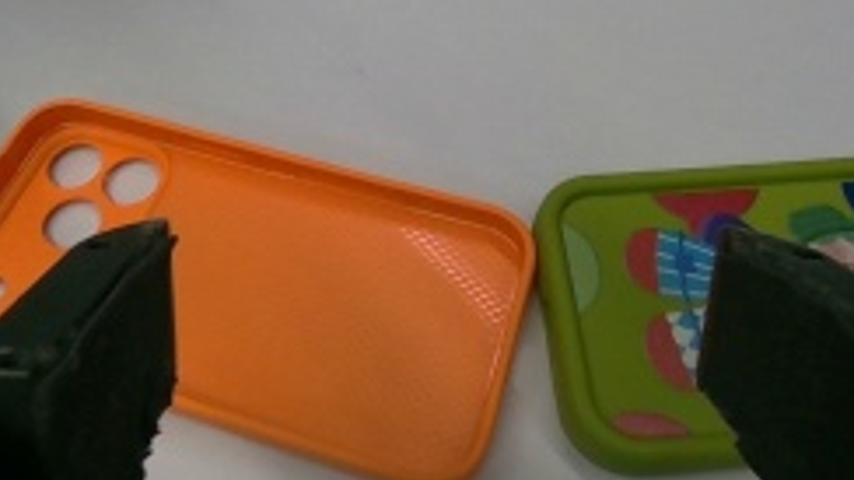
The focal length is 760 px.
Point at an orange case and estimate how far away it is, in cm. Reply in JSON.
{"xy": [355, 275], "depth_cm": 20.2}
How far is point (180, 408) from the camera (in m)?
0.185
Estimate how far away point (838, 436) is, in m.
0.073
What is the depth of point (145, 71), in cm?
25.2
